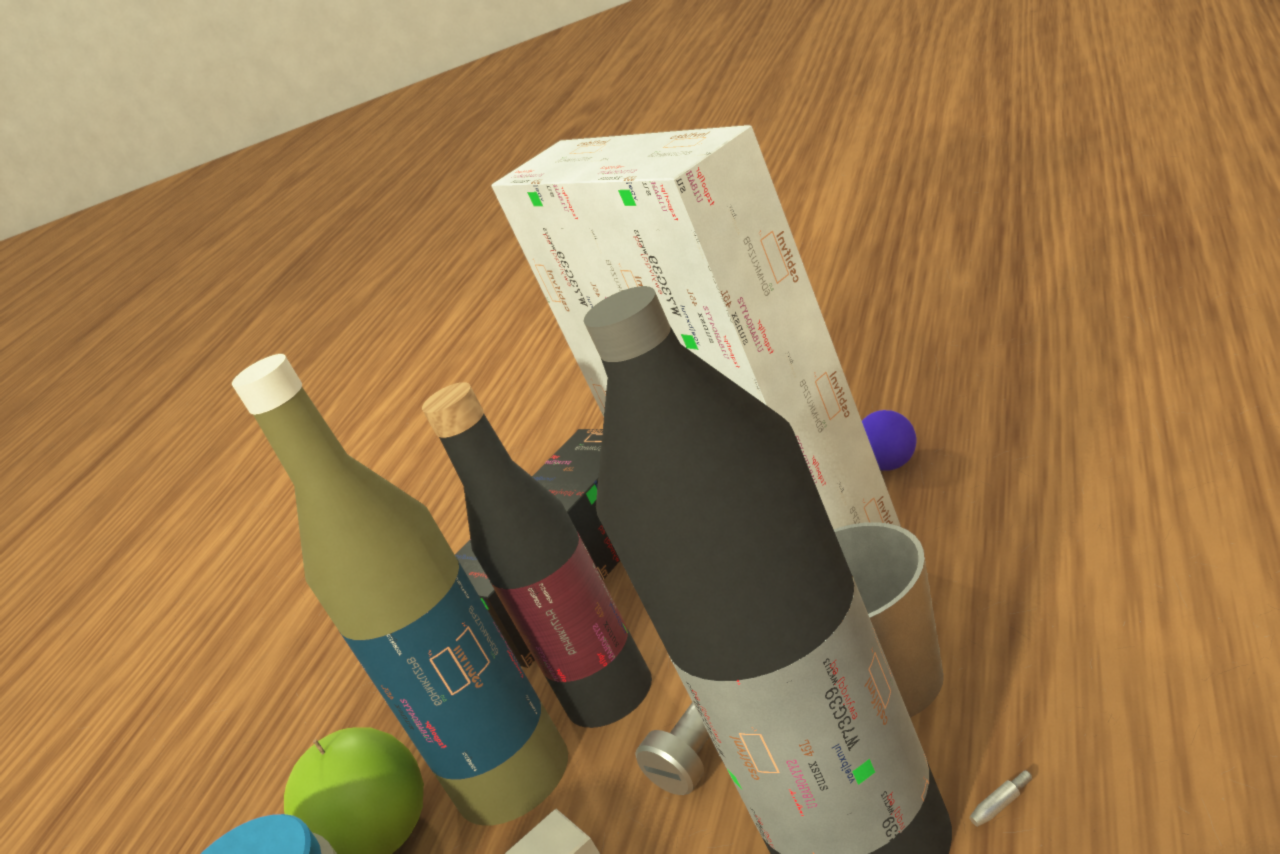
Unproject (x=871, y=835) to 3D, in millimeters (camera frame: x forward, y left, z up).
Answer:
(546, -103, -182)

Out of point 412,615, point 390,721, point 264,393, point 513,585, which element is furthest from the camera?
point 390,721

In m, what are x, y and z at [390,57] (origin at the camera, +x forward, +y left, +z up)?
(3.370, 0.687, 1.018)

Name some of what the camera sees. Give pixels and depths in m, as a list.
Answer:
- bottle (754,598): 0.483 m

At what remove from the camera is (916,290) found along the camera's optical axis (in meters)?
1.095

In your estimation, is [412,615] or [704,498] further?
[412,615]

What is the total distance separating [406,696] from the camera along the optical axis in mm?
679

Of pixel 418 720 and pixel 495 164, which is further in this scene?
pixel 495 164

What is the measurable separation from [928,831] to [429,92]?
112.91 inches

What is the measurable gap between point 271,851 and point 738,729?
0.871 feet

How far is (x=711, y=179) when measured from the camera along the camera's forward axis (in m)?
0.625

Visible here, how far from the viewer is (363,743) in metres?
0.722

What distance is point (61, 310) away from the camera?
2636mm

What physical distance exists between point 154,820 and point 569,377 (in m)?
0.567

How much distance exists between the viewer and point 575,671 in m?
0.740

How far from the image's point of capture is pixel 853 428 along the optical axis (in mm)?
715

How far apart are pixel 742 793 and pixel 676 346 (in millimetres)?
221

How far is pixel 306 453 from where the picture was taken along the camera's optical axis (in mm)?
630
